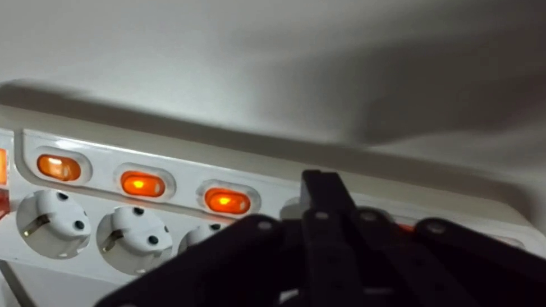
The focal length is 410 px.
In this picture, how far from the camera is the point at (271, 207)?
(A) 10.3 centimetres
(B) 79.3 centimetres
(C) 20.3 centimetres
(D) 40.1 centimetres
C
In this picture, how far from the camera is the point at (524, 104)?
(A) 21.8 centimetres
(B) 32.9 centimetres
A
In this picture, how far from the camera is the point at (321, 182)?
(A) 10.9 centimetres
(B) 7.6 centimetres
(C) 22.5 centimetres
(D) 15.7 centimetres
D
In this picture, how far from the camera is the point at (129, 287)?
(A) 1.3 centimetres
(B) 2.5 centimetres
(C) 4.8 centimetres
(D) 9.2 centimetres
D
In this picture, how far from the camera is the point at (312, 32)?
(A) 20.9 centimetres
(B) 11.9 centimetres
A
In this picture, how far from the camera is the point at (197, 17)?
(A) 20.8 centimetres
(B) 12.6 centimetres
A
